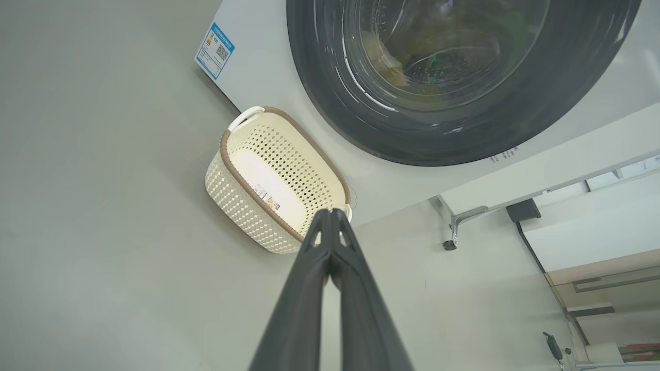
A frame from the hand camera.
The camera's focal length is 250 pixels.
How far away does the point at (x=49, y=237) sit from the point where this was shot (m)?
0.318 meters.
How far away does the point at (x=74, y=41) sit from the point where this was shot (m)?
0.444 meters.
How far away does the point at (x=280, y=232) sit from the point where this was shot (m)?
0.450 meters.
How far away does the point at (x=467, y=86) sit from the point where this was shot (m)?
0.420 meters.
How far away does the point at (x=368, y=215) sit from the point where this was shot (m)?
0.647 meters.
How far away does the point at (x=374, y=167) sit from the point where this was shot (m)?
0.563 meters.
